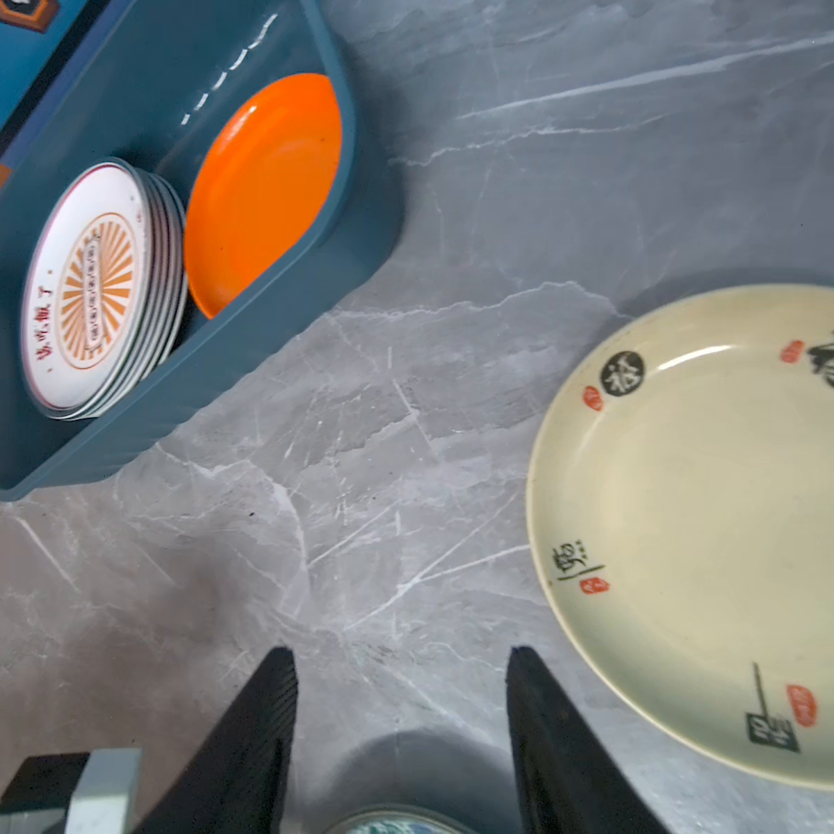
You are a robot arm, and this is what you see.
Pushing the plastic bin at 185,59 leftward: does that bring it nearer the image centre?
no
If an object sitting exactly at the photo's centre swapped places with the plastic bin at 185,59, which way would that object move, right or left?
left
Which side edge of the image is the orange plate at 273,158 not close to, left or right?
right
